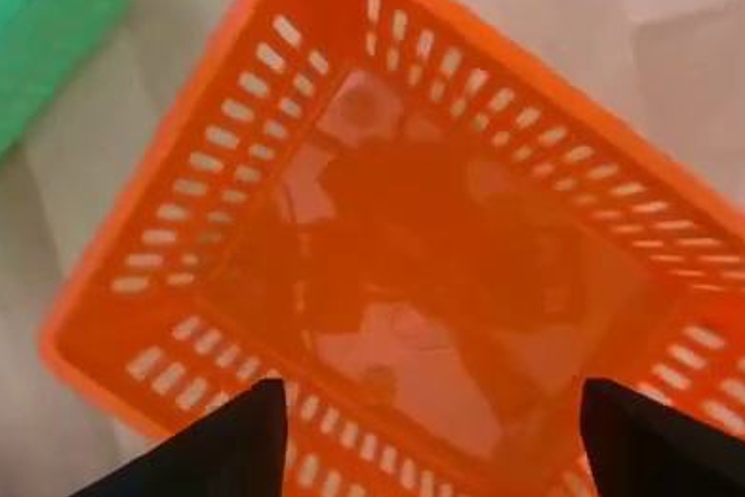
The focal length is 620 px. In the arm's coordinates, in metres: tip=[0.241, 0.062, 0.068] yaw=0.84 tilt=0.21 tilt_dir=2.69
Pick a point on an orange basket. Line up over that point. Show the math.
Orange basket: pixel (467, 292)
Going straight down, the gripper lands at: (434, 317)
Gap right in the image ≈ 0.010 m
Gap up in the image ≈ 0.007 m
Image right, in the arm's axes = (cos(yaw), sin(yaw)) = (cos(0.84), sin(0.84)) = (0.667, 0.745)
Image up, in the arm's axes = (-sin(yaw), cos(yaw)) = (-0.745, 0.667)
Move = gap right × image right + gap up × image up = 0.010 × (0.667, 0.745) + 0.007 × (-0.745, 0.667) = (0.001, 0.012) m
Goal = tip + move = (0.241, 0.062) + (0.001, 0.012) = (0.242, 0.074) m
Distance to move = √(0.001² + 0.012²) = 0.012 m
Lined up already (within 0.02 m)? 0.012 < 0.02, so yes
